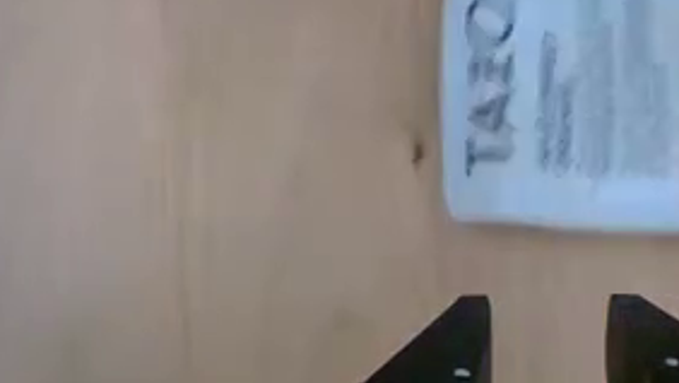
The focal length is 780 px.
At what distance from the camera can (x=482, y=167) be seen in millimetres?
144

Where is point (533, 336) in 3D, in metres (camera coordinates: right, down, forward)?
(0.039, 0.029, 0.151)

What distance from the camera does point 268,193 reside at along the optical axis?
0.147 m

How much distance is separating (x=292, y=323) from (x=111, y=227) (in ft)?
0.117

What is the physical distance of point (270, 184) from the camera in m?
0.147

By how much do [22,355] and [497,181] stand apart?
8.7cm

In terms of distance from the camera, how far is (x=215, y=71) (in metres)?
0.148

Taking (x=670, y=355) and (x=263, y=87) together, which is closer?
(x=670, y=355)

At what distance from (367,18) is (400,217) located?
3.9 cm

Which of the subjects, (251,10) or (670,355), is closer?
(670,355)

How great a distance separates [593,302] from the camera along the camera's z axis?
0.503 ft

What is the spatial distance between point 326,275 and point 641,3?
8.5cm

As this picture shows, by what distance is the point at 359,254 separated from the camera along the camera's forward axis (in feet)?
0.485

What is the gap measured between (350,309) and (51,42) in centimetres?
7.1

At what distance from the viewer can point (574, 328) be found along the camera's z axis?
0.152 m

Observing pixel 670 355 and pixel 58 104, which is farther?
pixel 58 104

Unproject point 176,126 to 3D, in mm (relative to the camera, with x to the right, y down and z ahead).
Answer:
(-28, -12, 146)

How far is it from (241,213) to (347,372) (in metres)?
0.035

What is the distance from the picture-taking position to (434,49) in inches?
6.04

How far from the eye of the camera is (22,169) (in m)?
0.142

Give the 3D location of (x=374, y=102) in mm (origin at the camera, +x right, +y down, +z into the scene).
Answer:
(7, -17, 151)
